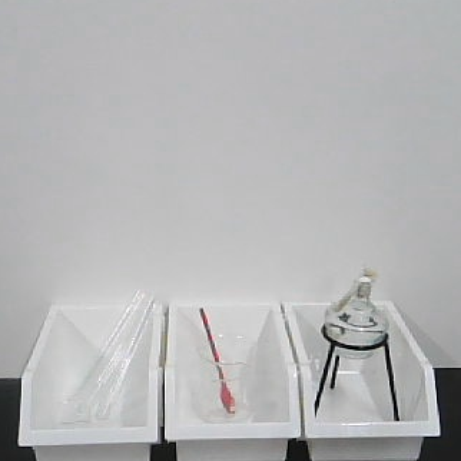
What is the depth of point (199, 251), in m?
0.950
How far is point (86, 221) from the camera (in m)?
0.924
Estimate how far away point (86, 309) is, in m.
0.963
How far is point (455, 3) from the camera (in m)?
0.839
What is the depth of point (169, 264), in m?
0.956
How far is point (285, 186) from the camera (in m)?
0.916
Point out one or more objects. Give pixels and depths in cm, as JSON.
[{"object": "glass alcohol lamp", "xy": [351, 335], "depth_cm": 86.1}, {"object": "clear glass tubes", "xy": [119, 357], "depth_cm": 96.6}, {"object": "glass beaker in bin", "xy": [224, 384], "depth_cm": 92.3}]
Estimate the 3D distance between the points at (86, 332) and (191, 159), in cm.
27.8
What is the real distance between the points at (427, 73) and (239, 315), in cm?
39.3
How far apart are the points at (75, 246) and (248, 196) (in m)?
0.239
